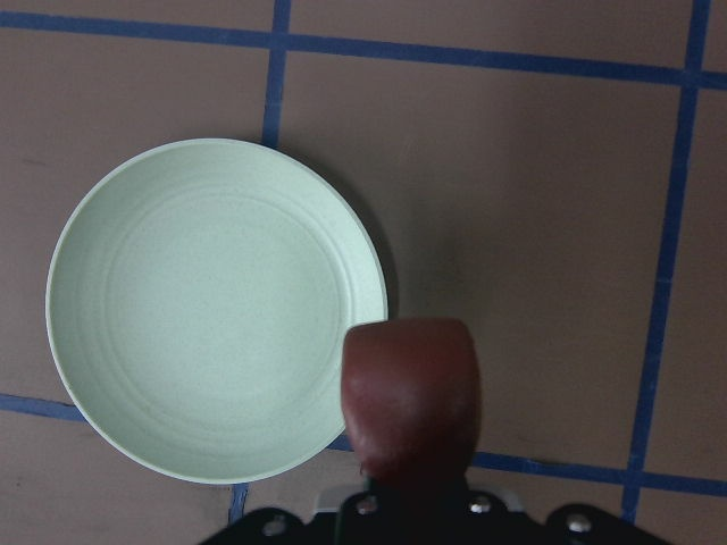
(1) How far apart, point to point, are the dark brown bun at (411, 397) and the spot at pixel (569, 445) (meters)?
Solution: 0.231
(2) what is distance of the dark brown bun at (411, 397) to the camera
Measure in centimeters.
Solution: 13.3
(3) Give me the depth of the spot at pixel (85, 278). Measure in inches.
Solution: 12.5
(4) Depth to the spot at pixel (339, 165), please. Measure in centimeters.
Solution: 31.6
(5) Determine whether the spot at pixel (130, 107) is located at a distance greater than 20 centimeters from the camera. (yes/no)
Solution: yes
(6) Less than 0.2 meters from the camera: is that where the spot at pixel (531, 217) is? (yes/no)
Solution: no
